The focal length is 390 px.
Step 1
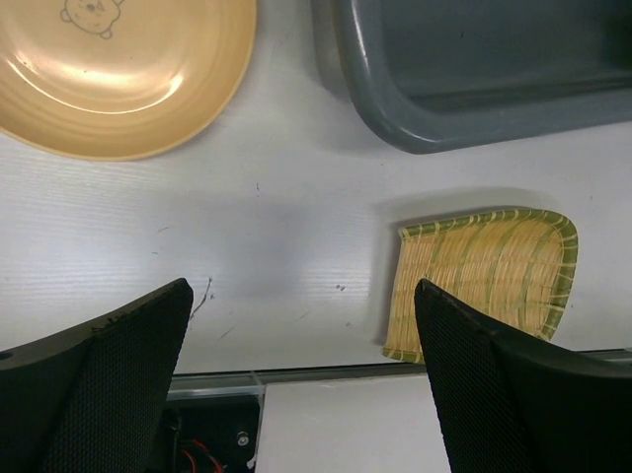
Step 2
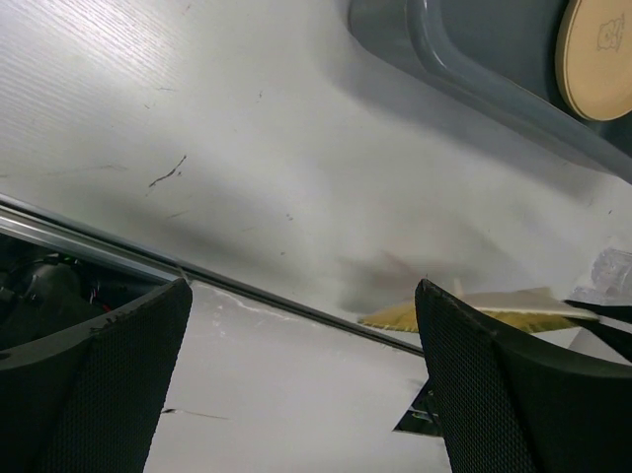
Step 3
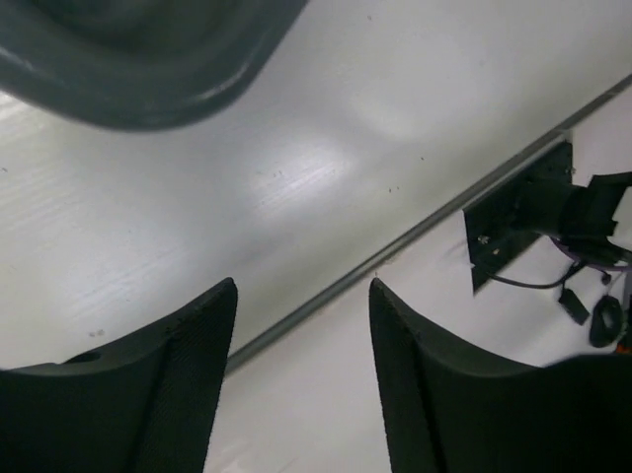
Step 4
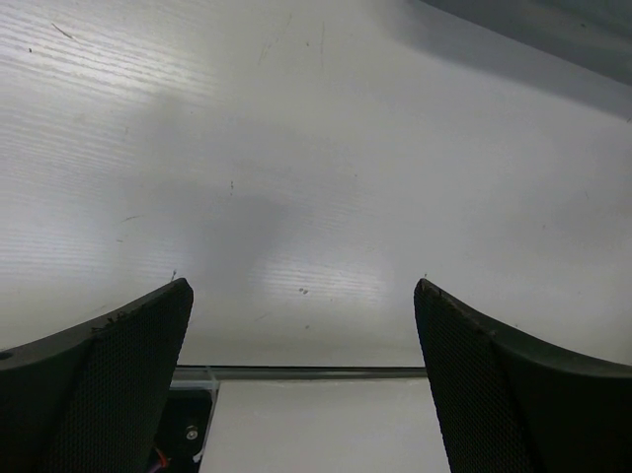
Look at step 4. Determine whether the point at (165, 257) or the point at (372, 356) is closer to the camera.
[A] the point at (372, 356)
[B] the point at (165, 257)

[B] the point at (165, 257)

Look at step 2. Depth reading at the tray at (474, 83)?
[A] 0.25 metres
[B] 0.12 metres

[A] 0.25 metres

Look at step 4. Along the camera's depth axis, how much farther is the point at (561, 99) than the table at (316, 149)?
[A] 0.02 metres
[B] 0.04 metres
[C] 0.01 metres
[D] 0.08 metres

[D] 0.08 metres

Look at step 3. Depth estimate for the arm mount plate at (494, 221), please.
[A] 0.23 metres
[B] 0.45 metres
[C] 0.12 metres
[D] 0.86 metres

[B] 0.45 metres

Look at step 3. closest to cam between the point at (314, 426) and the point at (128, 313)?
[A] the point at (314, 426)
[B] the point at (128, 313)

[B] the point at (128, 313)

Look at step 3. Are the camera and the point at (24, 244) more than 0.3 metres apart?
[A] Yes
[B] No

[B] No

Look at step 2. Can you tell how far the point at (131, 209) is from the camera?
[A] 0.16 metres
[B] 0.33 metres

[B] 0.33 metres

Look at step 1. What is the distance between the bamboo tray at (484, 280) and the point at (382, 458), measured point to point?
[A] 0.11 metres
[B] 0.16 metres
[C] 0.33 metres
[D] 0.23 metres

[D] 0.23 metres

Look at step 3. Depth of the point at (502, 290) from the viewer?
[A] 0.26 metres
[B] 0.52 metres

[B] 0.52 metres

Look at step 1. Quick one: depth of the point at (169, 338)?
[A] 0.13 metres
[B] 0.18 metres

[A] 0.13 metres

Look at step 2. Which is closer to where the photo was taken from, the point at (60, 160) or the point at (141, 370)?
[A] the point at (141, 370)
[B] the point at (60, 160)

[A] the point at (141, 370)

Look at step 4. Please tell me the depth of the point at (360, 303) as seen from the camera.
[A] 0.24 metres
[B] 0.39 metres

[B] 0.39 metres

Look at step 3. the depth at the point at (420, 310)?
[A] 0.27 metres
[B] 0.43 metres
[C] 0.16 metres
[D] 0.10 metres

[B] 0.43 metres

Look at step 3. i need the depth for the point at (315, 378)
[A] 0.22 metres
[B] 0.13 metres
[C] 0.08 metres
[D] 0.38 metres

[D] 0.38 metres

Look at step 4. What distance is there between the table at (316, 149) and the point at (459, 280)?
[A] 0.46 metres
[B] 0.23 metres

[B] 0.23 metres

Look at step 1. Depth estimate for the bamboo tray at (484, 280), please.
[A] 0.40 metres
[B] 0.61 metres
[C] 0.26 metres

[A] 0.40 metres

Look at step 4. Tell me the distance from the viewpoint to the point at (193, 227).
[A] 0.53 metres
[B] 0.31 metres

[B] 0.31 metres

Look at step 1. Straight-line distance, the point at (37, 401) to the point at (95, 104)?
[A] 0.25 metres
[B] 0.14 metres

[A] 0.25 metres

